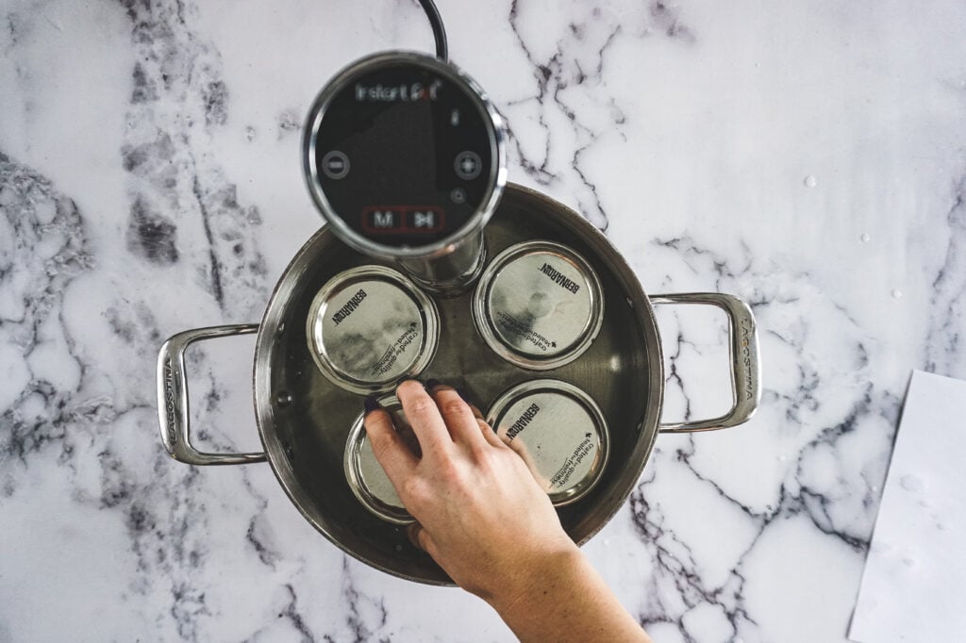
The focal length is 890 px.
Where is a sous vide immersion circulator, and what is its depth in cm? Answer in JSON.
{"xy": [407, 165], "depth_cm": 39.2}
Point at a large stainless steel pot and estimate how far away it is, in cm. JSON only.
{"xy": [461, 363], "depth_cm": 50.9}
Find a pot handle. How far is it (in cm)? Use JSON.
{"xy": [179, 398], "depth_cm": 50.0}
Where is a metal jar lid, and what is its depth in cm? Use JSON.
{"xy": [372, 329], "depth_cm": 50.3}
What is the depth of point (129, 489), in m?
0.594
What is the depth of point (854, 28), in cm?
61.6
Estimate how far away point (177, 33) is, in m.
0.606
